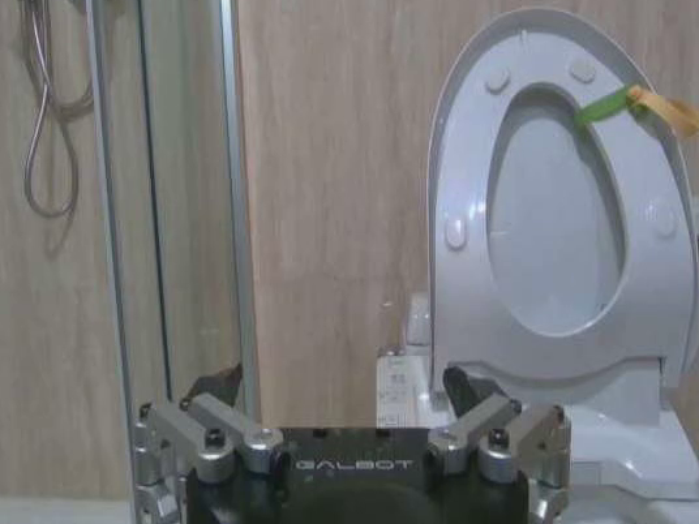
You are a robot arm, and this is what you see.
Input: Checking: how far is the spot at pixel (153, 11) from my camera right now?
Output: 64.2 cm.
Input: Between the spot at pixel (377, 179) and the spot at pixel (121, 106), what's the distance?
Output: 58.5 cm.
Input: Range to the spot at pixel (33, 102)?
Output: 101.1 cm.
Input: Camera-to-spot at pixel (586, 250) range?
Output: 71.1 cm.
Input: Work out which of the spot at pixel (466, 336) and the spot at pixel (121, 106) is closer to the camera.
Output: The spot at pixel (121, 106).
